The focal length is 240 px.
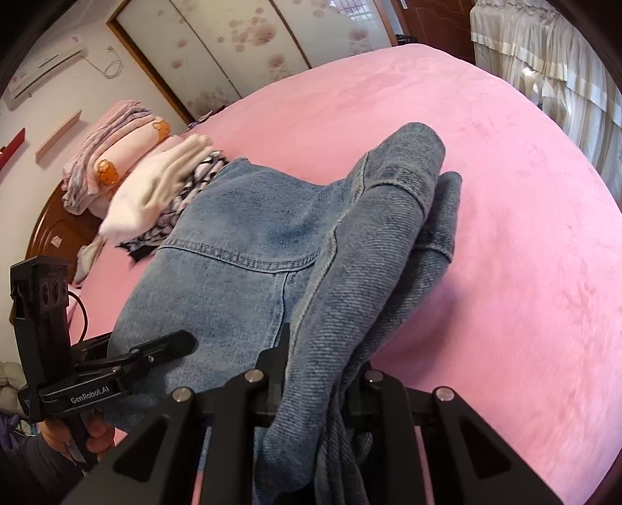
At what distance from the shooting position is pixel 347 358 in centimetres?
7.6

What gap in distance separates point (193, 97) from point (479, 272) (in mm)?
2649

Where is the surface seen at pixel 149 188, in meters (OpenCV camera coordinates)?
(-0.321, -0.156, 0.370)

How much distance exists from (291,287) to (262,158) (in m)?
0.388

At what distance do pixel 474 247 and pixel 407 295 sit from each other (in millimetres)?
140

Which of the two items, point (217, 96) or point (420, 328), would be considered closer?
point (420, 328)

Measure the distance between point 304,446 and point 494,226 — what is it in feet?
0.770

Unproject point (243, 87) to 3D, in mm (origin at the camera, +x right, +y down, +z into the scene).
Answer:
(-612, -1622, 1622)

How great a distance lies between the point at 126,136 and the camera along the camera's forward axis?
862 mm

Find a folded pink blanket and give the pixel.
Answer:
(113, 155)

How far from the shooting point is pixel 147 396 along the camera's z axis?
5.67 inches

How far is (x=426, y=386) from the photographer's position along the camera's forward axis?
0.145m

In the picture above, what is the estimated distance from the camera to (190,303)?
0.174 metres

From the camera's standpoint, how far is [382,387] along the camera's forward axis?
2.85 inches

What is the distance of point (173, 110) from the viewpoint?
1739 millimetres

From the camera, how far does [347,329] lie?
0.075 m

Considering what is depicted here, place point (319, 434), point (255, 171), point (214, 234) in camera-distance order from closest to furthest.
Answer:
point (319, 434)
point (214, 234)
point (255, 171)

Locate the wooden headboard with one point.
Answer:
(50, 232)

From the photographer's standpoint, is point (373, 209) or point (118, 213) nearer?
point (373, 209)

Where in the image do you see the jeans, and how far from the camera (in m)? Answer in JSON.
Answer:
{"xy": [241, 248], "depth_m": 0.202}
